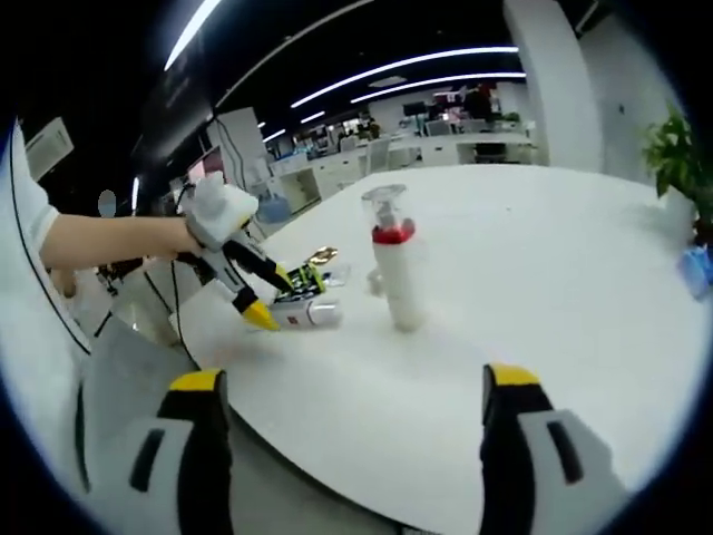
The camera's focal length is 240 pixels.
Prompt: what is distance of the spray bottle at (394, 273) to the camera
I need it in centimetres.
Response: 23.5

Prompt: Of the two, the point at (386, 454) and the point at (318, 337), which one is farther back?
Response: point at (318, 337)

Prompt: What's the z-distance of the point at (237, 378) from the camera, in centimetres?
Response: 27.1

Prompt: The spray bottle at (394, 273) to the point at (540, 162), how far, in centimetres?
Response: 289.6

